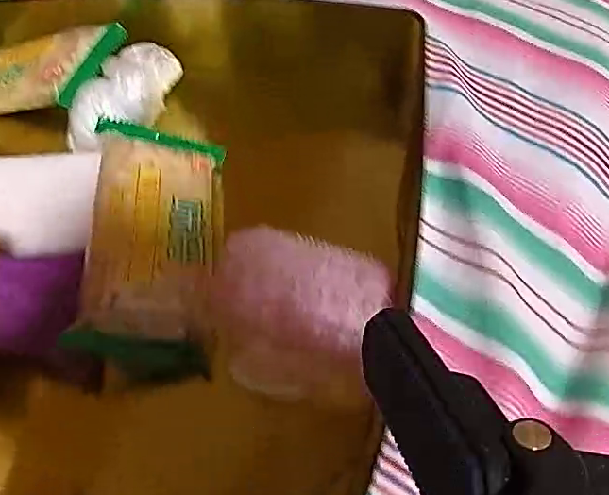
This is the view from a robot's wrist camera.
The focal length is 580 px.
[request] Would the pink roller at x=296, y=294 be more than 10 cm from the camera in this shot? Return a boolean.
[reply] True
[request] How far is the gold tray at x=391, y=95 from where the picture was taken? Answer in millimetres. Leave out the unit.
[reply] 280
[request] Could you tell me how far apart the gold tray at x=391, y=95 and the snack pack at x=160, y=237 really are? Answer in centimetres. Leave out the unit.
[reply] 13.5
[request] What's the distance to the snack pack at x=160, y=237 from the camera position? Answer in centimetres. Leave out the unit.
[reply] 22.0
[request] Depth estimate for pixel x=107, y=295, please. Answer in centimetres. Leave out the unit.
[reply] 20.3
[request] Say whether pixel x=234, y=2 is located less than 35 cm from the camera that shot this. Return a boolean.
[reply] True
